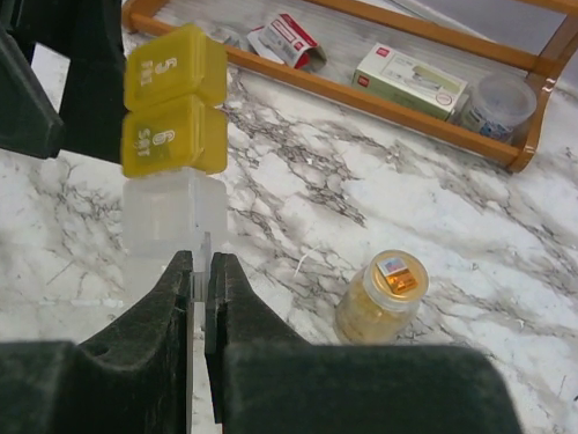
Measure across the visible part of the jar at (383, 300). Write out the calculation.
Physical size ≈ 4.8 cm
Edge pixels: (350, 282), (413, 317)
Apparent size = √((413 - 350)² + (317 - 282)²) = 72 px
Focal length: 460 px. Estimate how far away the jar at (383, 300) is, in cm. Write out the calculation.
Depth = focal length · physical size / apparent size = 460 · 4.8 / 72 = 30.7 cm
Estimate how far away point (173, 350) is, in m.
0.073
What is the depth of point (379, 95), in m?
0.505
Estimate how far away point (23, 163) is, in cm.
47.0
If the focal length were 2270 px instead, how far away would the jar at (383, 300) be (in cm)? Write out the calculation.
Depth = focal length · physical size / apparent size = 2270 · 4.8 / 72 = 151.3 cm
